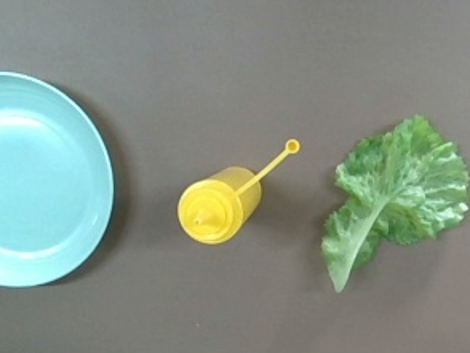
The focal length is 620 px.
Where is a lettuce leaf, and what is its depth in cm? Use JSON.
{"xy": [397, 195], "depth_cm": 57.1}
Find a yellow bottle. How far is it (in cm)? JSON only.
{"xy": [218, 206], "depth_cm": 44.1}
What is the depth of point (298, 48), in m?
0.565
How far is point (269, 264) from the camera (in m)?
0.604
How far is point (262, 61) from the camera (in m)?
0.568
